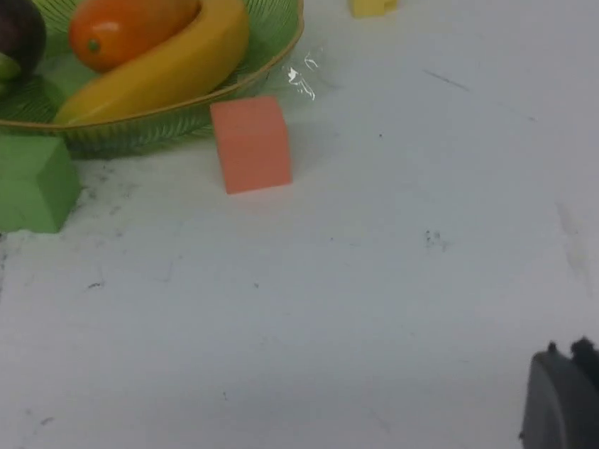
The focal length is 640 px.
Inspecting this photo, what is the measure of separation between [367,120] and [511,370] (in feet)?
0.616

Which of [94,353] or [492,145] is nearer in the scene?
[94,353]

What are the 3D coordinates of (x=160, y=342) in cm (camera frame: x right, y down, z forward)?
(-5.8, 5.0, 27.2)

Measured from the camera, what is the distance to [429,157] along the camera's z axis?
1.180 feet

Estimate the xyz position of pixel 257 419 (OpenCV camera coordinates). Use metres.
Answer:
(-0.016, 0.074, 0.242)

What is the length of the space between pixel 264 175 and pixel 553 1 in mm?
303

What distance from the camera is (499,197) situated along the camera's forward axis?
1.082ft

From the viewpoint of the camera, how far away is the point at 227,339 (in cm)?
27.1

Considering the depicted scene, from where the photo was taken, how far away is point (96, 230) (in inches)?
12.91

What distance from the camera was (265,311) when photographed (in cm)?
28.2

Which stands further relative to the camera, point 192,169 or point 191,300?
point 192,169

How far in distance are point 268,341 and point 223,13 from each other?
0.244m

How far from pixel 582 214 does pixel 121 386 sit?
230 millimetres

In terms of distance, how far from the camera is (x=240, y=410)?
0.245m

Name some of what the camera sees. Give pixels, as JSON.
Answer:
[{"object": "plate", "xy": [269, 62]}]

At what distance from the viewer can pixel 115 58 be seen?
38.7cm

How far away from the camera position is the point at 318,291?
289 millimetres

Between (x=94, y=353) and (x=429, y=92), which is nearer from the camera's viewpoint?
(x=94, y=353)
